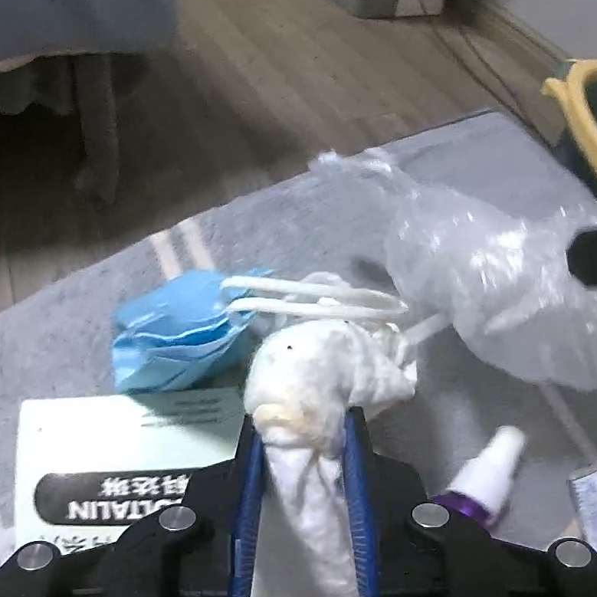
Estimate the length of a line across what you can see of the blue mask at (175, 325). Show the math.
True span: about 3.7 cm
Opposite edges: (157, 289), (202, 380)
Span in the image = sqrt((202 - 157)^2 + (380 - 289)^2) = 102 px
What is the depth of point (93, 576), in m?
0.067
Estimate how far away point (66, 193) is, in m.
0.530
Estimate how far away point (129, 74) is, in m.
0.559
